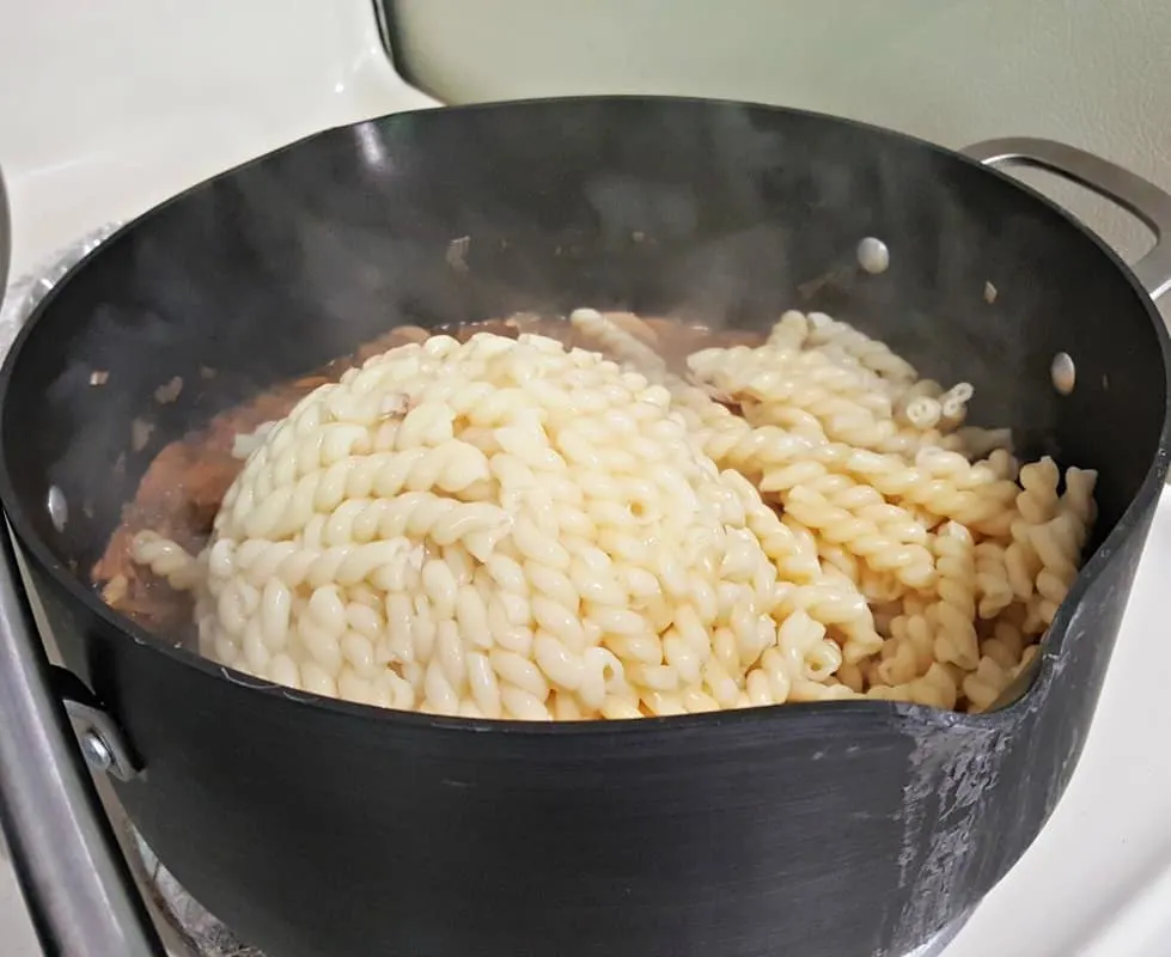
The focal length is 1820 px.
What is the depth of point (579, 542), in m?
0.411
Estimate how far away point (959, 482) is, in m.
0.457
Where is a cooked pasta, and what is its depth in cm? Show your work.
Position in the image: (629, 531)
Endpoints: (134, 538), (1089, 524)
Apparent size = √((1089 - 134)² + (538 - 524)²) = 955 px
Real size ≈ 22.5 cm
Distance = focal length × real size / apparent size = 1820 × 22.5 / 955 = 42.9 cm
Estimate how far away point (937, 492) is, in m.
0.455
